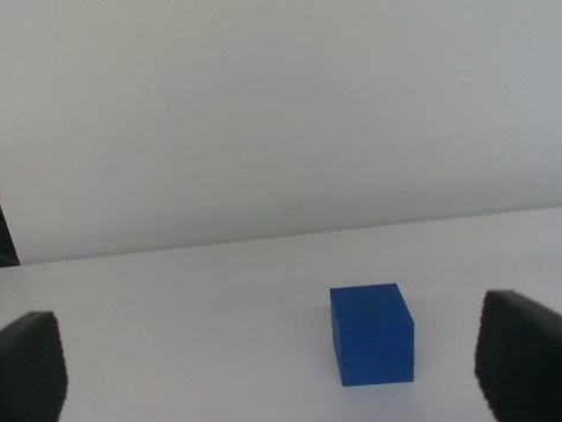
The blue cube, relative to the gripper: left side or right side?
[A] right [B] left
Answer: A
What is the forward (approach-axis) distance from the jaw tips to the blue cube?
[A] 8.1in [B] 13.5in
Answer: A
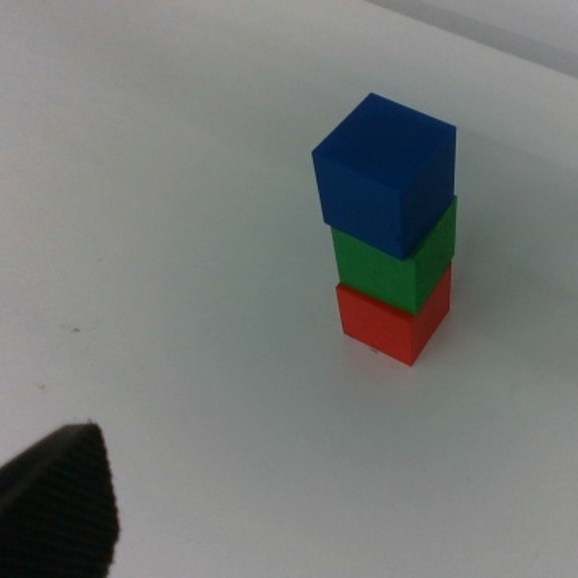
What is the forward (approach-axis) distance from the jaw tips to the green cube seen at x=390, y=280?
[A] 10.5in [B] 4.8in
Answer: A
